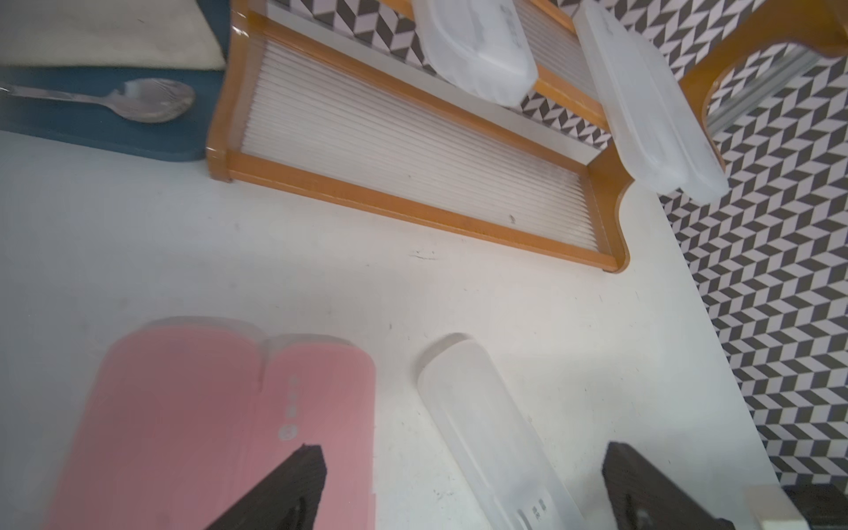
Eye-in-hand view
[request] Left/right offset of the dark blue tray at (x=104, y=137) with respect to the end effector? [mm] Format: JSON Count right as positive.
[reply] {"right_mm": -245}
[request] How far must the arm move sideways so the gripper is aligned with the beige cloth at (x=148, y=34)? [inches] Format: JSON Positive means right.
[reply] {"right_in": -9.5}
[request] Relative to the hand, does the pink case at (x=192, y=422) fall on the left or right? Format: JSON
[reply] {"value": "left"}
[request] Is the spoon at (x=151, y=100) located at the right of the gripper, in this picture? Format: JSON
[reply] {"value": false}
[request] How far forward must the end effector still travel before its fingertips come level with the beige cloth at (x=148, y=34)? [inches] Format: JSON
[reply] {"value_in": 9.4}
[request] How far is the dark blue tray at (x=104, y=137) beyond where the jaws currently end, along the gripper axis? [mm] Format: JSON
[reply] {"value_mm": 172}
